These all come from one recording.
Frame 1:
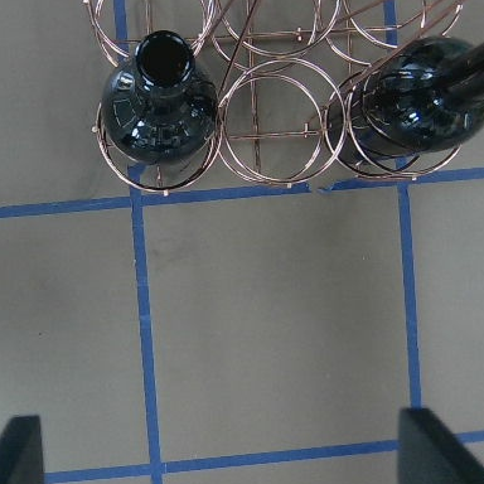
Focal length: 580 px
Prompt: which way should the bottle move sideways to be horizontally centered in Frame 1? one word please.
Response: right

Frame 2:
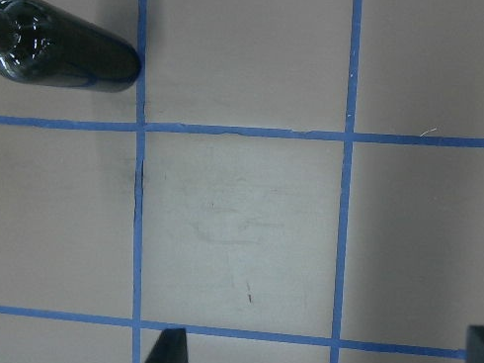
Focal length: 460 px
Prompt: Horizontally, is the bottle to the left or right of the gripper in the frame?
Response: left

